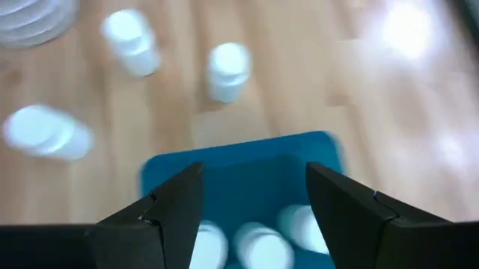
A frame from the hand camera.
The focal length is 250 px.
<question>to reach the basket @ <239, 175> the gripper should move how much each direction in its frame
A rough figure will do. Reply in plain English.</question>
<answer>The fingertips need to go 0.01 meters to the left, 0.09 meters down and 0.15 meters forward.</answer>
